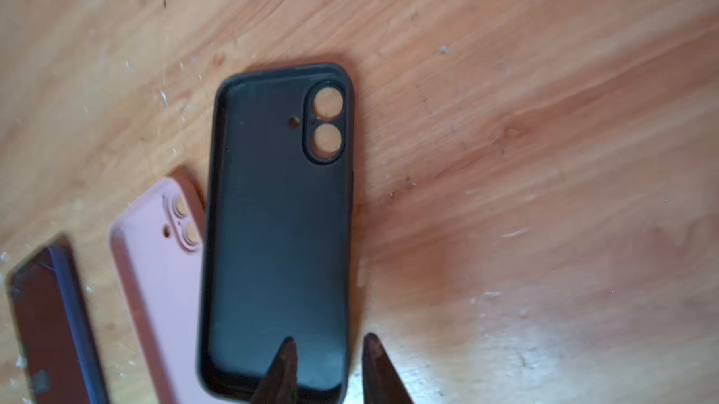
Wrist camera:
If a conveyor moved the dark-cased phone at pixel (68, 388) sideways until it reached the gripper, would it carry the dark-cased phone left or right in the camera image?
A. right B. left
A
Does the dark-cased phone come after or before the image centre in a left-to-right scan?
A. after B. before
B
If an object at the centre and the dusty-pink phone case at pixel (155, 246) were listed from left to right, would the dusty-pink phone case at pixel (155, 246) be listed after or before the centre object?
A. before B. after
A
